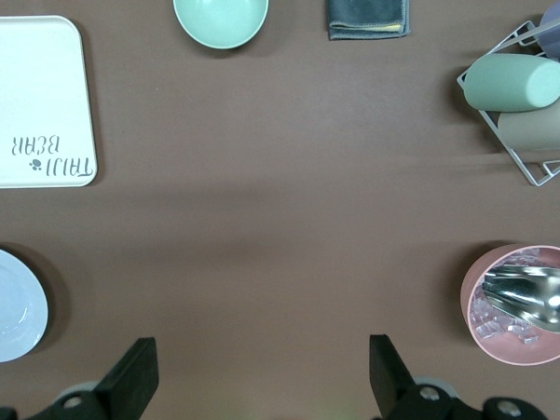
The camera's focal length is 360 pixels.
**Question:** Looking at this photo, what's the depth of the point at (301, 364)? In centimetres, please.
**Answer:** 66.9

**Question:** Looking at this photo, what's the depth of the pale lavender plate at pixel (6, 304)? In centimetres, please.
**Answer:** 65.5

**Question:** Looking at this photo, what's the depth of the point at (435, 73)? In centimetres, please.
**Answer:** 56.1

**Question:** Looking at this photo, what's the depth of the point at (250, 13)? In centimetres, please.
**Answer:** 54.2

